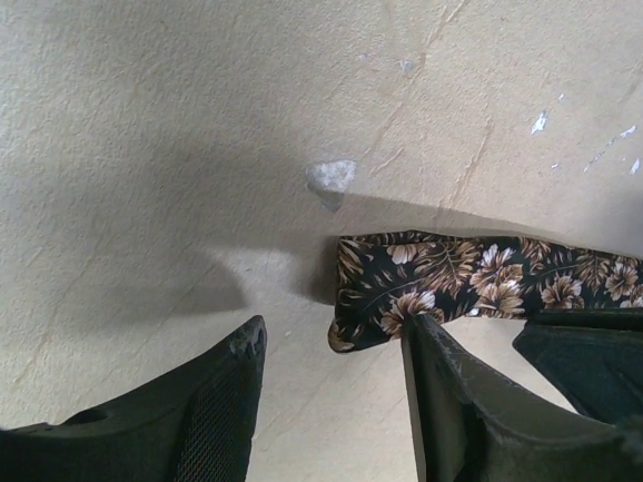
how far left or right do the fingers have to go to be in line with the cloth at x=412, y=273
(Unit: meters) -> Around 0.022 m to the right.
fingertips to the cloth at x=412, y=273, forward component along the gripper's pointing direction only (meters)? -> 0.019 m from the fingertips.
